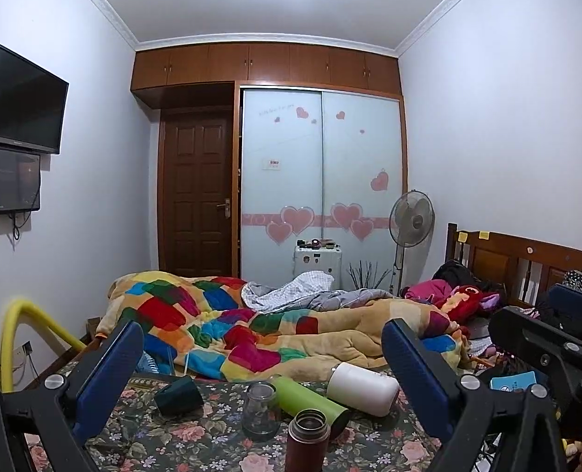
Say which is more distant from the camera: the white cup @ (362, 389) or the patchwork quilt @ (244, 326).

patchwork quilt

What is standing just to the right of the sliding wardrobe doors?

An electric fan

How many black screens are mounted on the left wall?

There are two black screens on the left wall.

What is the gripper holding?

The gripper isn't holding anything.

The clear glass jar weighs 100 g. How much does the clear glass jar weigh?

100 g

